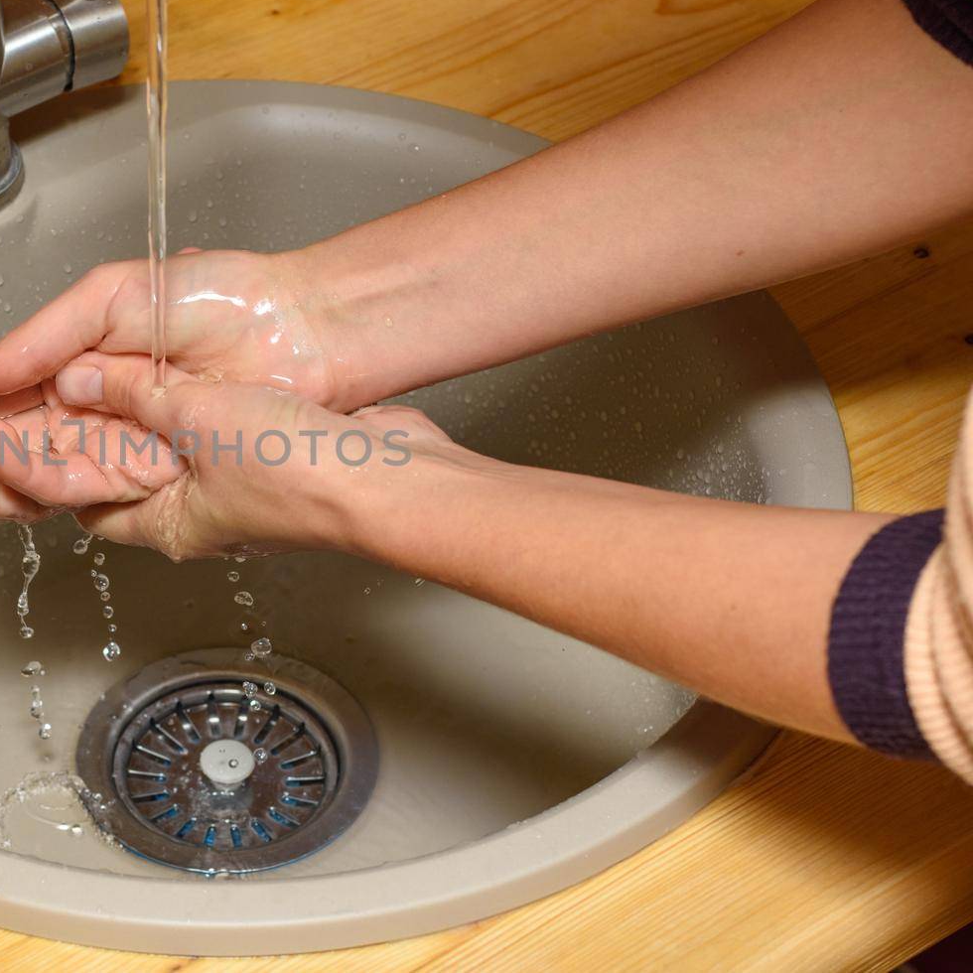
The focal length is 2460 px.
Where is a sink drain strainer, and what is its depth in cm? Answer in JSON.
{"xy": [228, 761], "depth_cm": 98.7}
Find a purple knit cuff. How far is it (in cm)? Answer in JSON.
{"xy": [880, 636], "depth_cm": 68.1}
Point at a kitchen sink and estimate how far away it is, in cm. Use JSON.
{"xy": [352, 673], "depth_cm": 102.5}
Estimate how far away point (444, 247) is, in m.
0.899
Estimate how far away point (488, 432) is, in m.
1.043
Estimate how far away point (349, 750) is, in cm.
99.4
